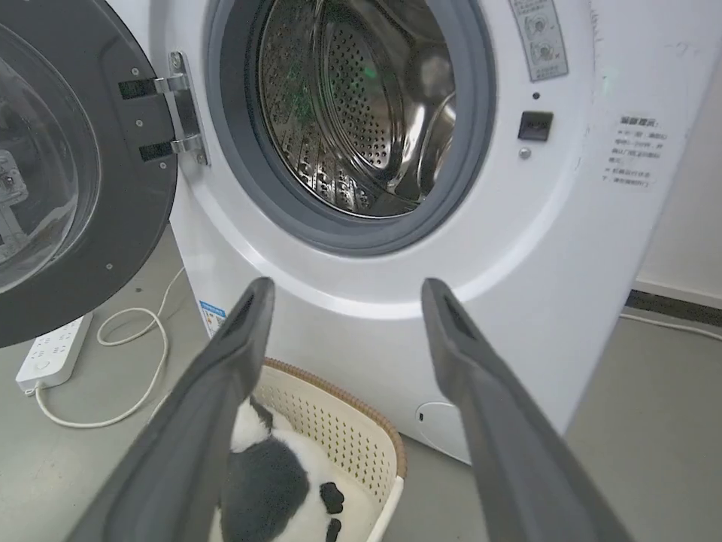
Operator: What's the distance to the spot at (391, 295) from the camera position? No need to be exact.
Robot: Around 45 cm.
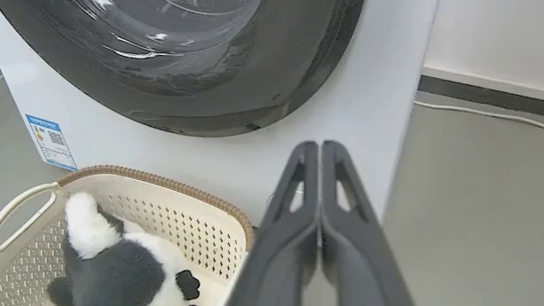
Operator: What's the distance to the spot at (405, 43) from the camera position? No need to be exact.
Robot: Around 40 cm.
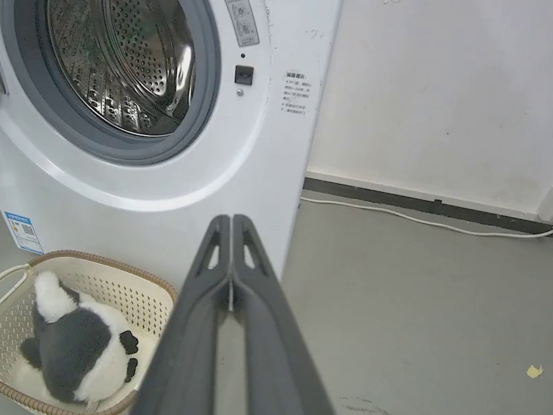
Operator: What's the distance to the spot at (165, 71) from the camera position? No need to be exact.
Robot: Around 75 cm.
